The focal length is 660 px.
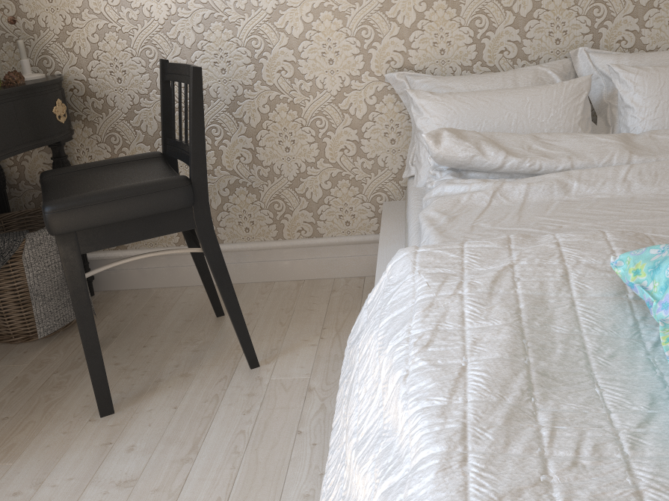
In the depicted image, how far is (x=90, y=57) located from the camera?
7.37ft

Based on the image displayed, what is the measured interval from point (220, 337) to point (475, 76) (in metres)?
1.15

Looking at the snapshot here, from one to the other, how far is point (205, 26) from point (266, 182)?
0.57 metres

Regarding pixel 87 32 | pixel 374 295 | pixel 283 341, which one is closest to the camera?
pixel 374 295

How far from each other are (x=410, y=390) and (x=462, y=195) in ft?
2.64

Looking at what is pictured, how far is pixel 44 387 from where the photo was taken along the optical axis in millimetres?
1946

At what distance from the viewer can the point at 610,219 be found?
4.53ft

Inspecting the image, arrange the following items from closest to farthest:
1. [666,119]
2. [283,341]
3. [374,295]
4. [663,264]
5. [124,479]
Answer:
[663,264], [374,295], [124,479], [666,119], [283,341]

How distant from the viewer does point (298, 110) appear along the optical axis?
2.24 meters

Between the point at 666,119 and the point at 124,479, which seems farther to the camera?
the point at 666,119

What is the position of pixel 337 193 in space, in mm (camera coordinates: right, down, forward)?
(11, -205, 2337)

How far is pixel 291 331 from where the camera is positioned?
2102 millimetres

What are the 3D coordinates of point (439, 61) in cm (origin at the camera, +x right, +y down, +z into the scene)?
(35, -62, 213)

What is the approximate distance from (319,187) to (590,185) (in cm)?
104

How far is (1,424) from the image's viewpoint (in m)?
1.80

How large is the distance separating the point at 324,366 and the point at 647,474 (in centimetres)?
127

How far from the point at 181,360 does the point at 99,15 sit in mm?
1181

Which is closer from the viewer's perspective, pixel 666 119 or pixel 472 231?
pixel 472 231

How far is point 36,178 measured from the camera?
2.43 m

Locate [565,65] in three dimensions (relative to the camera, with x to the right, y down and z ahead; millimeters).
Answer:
(728, -583, 2020)

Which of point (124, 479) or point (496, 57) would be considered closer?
point (124, 479)

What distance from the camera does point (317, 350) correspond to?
6.48 ft

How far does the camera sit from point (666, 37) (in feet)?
6.66
